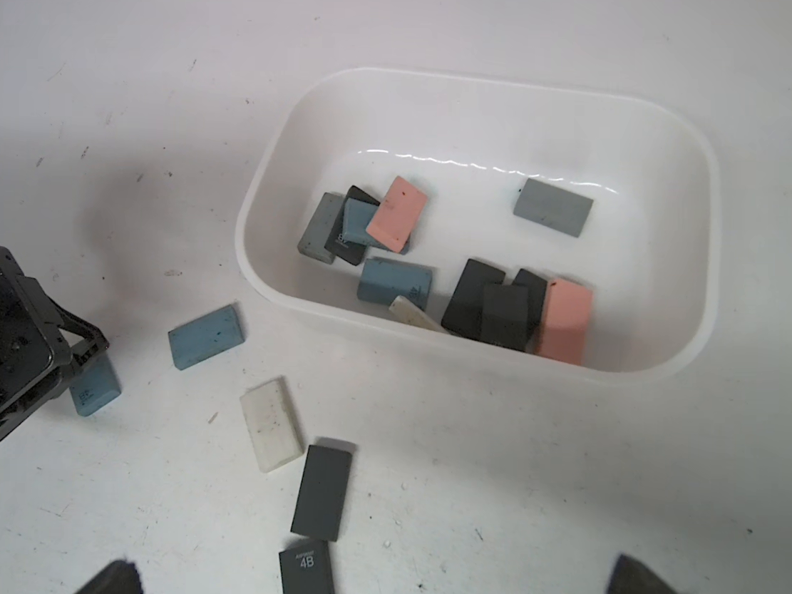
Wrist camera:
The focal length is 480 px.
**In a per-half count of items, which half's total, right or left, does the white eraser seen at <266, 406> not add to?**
right

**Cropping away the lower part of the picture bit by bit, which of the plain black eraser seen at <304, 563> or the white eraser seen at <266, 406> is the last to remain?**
the white eraser

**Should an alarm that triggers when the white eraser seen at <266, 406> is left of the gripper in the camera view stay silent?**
no

